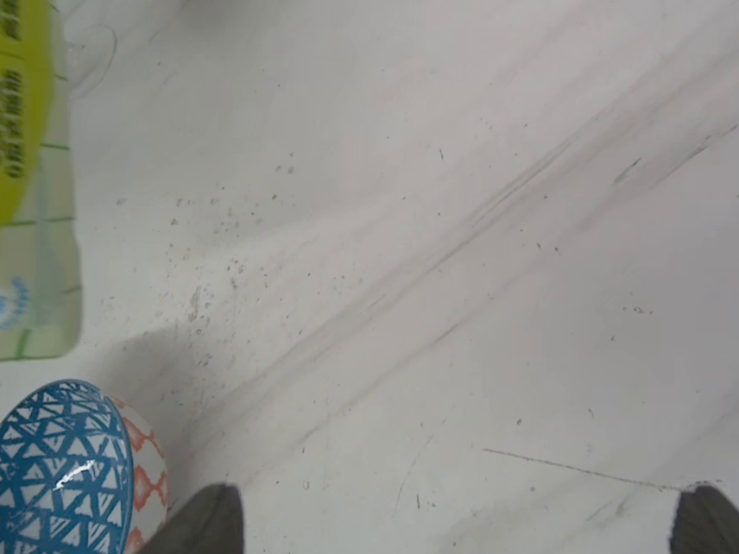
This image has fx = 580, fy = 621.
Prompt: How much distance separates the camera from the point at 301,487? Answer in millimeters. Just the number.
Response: 314

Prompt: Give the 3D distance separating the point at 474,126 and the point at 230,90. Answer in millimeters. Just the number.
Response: 193

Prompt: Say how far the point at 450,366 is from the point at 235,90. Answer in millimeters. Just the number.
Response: 246

